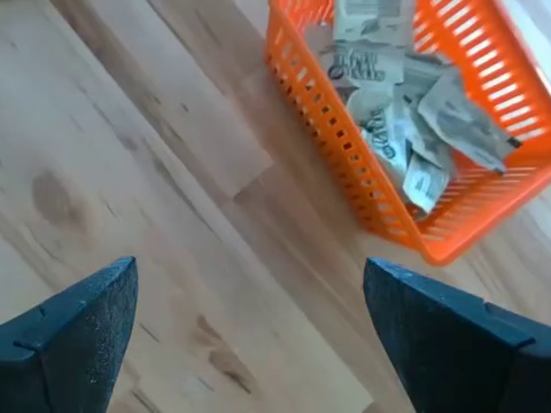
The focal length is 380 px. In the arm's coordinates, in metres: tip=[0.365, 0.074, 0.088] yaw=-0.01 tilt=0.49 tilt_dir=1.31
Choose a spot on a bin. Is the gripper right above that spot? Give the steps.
Bin: pixel (352, 172)
Where the gripper would land: (214, 261)
Gap right in the picture ≈ 0.070 m
Gap up in the picture ≈ 0.047 m
Picture right, in the arm's axes = (cos(yaw), sin(yaw)) = (cos(-0.01), sin(-0.01)) = (1.000, -0.010)
Picture up, in the arm's axes = (-sin(yaw), cos(yaw)) = (0.010, 1.000)
Move = gap right · picture right + gap up · picture up = 0.070 · (1.000, -0.010) + 0.047 · (0.010, 1.000) = (0.070, 0.046) m
Goal = tip + move = (0.365, 0.074) + (0.070, 0.046) = (0.435, 0.120) m
Length of the move = √(0.070² + 0.046²) = 0.084 m
Lined up (within 0.02 m)? 0.084 ≥ 0.02, so no
